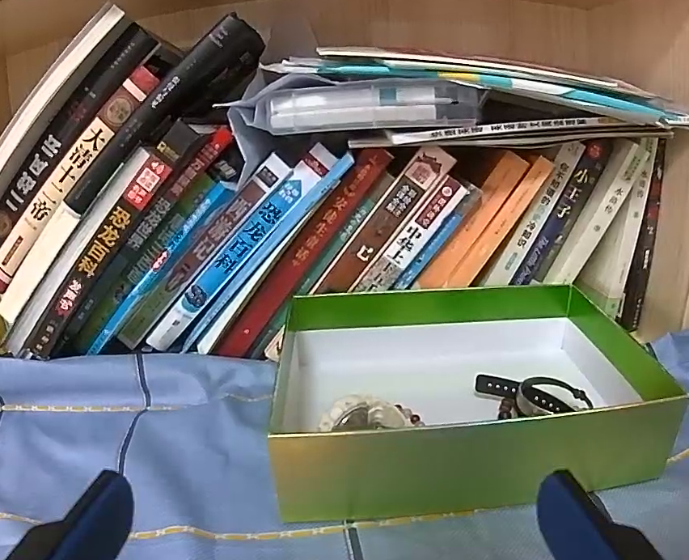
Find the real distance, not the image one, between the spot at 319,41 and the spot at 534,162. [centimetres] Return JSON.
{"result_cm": 28.3}
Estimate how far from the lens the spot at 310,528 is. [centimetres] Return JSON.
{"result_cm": 28.0}
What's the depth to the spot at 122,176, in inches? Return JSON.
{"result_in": 14.1}
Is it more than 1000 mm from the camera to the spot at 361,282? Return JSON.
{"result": false}
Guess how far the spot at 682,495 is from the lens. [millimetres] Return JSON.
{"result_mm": 264}
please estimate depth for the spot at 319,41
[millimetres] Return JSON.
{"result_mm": 535}
